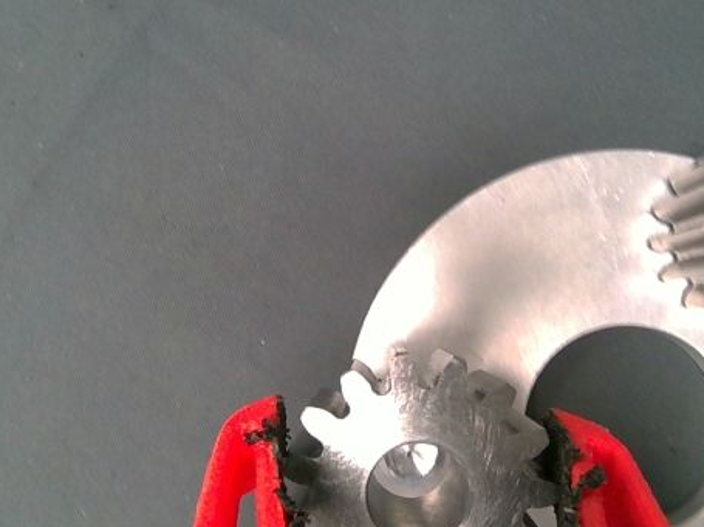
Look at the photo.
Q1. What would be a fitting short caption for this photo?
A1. Red gripper holding a metal gear

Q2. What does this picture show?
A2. A gripper with red fingers holds a small metal gear beside a round silver plate with a large hole, on a plain grey surface.

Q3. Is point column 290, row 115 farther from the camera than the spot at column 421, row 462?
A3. Yep.

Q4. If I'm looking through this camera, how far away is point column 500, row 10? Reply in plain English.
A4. In this image, the depth of point column 500, row 10 is roughly 161 millimeters.

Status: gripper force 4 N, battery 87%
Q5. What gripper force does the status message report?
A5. 4 N

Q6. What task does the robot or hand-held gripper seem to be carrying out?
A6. Gear assembly

